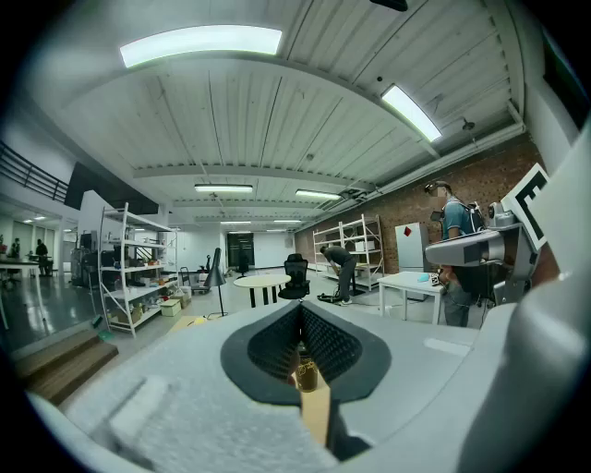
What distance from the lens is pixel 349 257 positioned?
8.650ft

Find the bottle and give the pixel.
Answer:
(306, 374)

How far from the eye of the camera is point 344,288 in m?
2.528

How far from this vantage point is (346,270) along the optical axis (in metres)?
2.587
